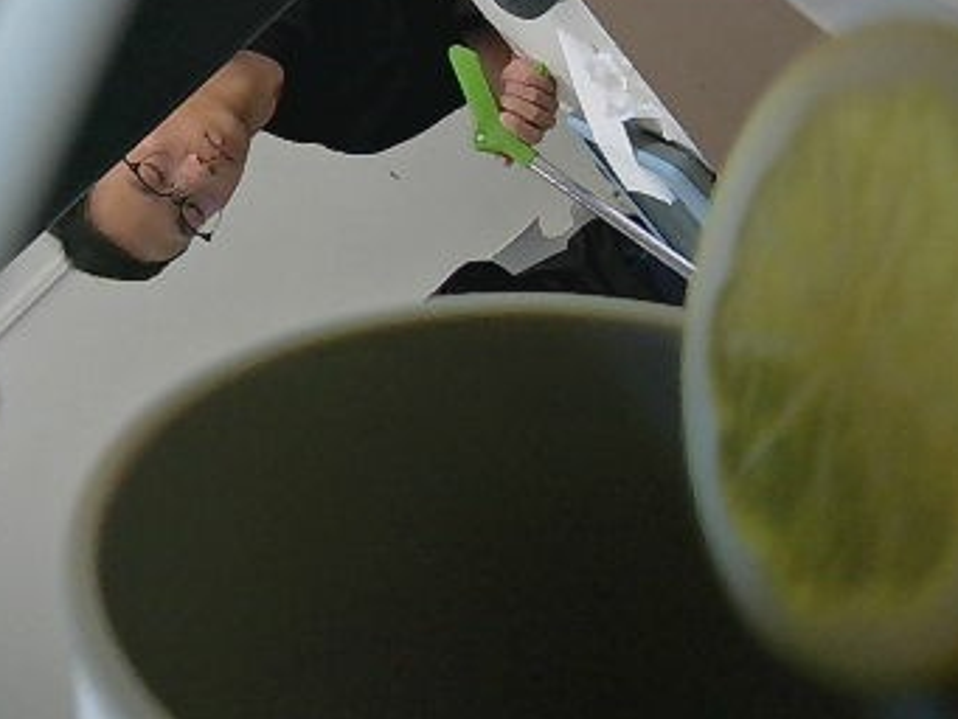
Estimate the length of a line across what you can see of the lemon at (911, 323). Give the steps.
Actual span ≈ 7.1 cm
Edge pixels: (911, 23), (911, 683)
Span in pixels = 683 - 23 = 660 px
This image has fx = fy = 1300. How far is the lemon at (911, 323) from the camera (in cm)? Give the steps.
Distance from the camera = focal length × actual span / span in pixels = 1300 × 7.1 / 660 = 14.0 cm
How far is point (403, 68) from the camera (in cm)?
164.5
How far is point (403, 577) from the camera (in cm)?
14.9
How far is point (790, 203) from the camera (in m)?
0.14
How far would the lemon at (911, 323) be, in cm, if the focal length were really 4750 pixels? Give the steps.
Distance from the camera = focal length × actual span / span in pixels = 4750 × 7.1 / 660 = 51.1 cm
